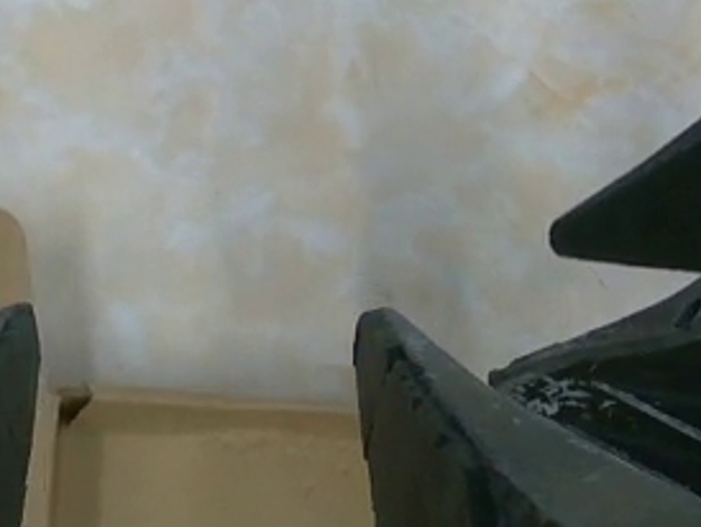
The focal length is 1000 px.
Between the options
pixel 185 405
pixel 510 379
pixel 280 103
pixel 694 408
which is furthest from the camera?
pixel 280 103

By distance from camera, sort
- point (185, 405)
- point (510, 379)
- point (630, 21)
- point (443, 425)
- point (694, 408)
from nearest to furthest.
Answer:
point (443, 425), point (694, 408), point (510, 379), point (185, 405), point (630, 21)

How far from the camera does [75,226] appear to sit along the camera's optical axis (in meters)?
0.371

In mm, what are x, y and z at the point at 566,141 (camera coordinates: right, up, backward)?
(99, 57, -481)

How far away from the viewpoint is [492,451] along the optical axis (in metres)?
0.097

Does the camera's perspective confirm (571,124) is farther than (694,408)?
Yes

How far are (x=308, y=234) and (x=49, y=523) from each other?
0.153 m

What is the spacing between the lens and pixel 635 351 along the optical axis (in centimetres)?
25.0

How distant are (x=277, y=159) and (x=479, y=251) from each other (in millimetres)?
98

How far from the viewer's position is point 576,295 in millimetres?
460

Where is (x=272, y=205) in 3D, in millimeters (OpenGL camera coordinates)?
(-33, 24, -409)

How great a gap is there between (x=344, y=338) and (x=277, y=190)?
0.066m

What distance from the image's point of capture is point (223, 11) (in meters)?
0.423

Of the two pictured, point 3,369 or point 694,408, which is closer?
point 3,369

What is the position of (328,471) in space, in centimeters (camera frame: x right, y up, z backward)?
(-0.9, -7.9, -38.9)

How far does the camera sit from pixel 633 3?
1.719 ft

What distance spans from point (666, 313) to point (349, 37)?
0.787 feet

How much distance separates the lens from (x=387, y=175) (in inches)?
17.14

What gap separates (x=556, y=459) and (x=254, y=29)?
0.357 metres

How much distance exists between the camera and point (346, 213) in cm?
42.2

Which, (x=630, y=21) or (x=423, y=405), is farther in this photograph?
(x=630, y=21)

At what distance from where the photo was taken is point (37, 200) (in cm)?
36.7

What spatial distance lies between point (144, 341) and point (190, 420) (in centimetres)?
3.4
